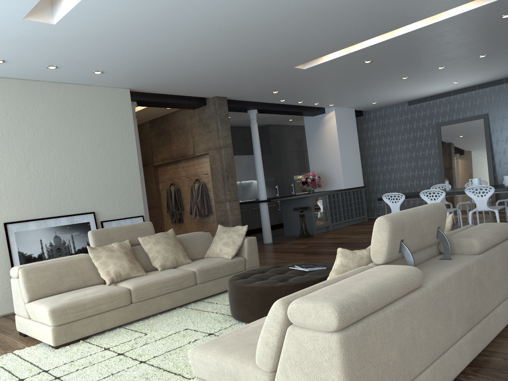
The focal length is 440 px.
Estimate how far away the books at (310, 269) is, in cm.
418.6
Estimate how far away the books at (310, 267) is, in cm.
419.1
